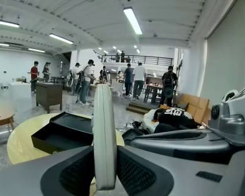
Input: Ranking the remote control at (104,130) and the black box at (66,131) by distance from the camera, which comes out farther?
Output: the black box
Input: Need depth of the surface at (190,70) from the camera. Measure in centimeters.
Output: approx. 302.3 centimeters
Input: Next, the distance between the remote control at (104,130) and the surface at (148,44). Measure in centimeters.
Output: approx. 438.8 centimeters
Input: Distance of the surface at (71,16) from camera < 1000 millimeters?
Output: no
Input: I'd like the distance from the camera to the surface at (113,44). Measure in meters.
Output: approx. 4.142 meters
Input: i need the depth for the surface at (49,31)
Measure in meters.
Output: approx. 2.689 meters
